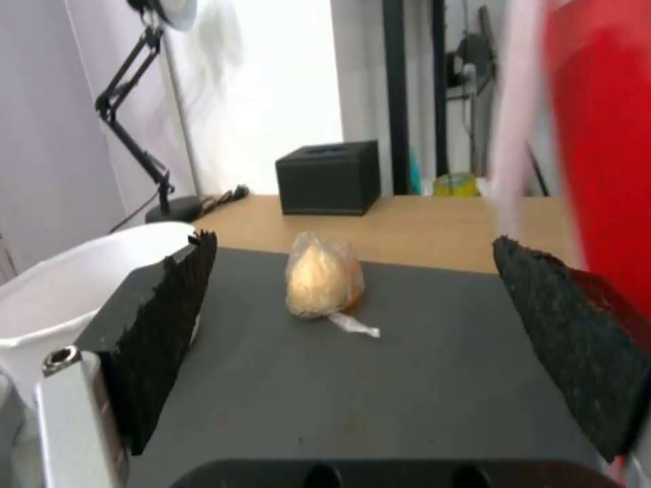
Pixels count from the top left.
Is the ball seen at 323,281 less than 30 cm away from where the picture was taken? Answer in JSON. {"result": false}
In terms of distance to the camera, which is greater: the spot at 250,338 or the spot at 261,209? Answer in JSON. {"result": "spot at 261,209"}
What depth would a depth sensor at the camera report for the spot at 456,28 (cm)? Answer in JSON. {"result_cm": 204.9}
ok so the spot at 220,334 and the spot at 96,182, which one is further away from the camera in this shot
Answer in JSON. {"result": "spot at 96,182"}
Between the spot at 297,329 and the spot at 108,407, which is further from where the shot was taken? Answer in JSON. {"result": "spot at 297,329"}
